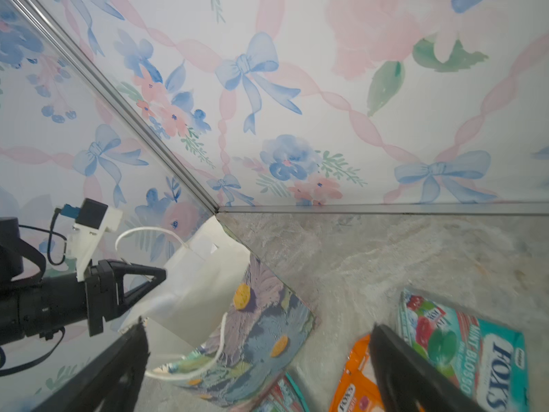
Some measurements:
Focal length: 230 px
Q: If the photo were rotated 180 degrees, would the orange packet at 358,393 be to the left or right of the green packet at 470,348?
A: Right
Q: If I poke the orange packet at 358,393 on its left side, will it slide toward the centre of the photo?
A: No
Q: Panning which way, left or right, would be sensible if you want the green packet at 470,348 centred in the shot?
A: Right
